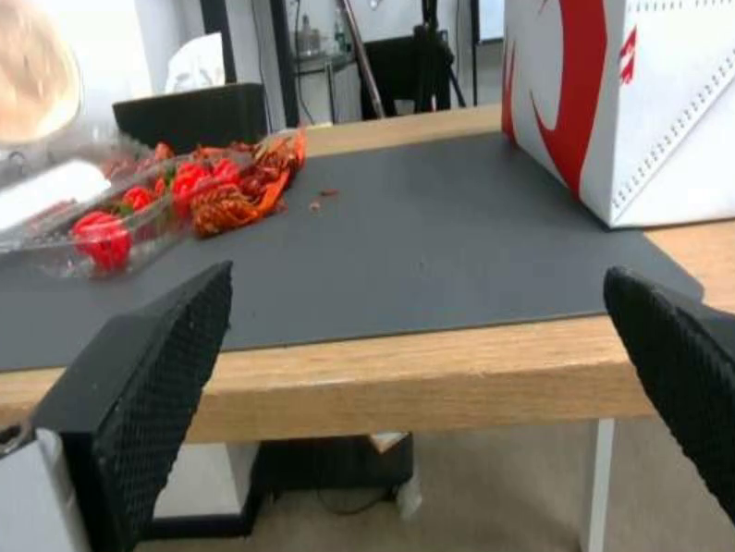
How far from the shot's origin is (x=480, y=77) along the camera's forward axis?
259.9 centimetres

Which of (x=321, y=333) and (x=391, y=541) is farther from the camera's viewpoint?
(x=391, y=541)

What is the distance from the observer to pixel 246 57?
1.09 metres

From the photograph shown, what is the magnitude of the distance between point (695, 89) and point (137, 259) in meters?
0.38

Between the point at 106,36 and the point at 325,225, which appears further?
the point at 106,36

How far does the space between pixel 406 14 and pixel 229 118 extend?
221.6 cm

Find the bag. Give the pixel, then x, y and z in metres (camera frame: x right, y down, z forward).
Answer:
(674, 62), at (0.166, -0.086, 0.231)

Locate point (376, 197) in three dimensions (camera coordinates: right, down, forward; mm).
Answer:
(9, -52, 389)

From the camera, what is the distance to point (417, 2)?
263.5 cm

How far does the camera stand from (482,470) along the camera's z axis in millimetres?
1256

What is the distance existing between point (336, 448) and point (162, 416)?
49.45 inches

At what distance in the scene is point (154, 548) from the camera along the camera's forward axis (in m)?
1.23

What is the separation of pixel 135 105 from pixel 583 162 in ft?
2.31

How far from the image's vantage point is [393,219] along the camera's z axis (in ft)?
1.10

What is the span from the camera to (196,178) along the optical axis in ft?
1.38

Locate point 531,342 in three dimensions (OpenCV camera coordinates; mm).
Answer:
(67, 20, 180)

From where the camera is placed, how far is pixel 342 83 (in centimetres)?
222.1

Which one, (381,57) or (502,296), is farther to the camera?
(381,57)
